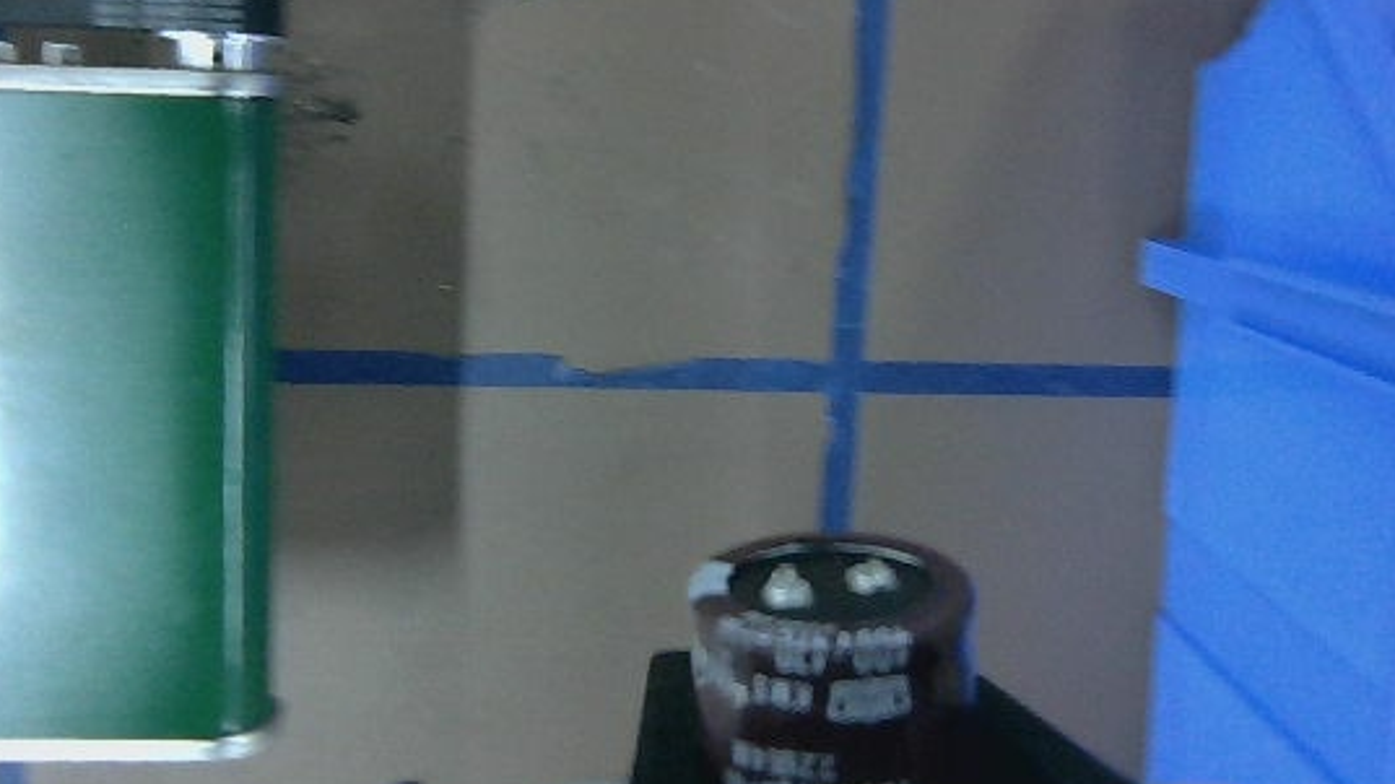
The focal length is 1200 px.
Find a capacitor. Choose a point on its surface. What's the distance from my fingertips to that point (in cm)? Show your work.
Where the fingertips would meet: pixel (827, 721), depth ≈ 16.0 cm
Capacitor: pixel (837, 678), depth ≈ 11.2 cm
Forward = object depth - fingertip depth = 11.2 - 16.0 = -4.8 cm
Right of the fingertips ≈ -0.2 cm
Down from the fingertips ≈ -2.2 cm
Distance = √(forward² + right² + down²) = √((-4.8)² + (-0.2)² + (-2.2)²) = 5.3 cm
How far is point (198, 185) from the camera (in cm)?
26.2
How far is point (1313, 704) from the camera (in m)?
0.293
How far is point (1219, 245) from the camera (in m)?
0.338
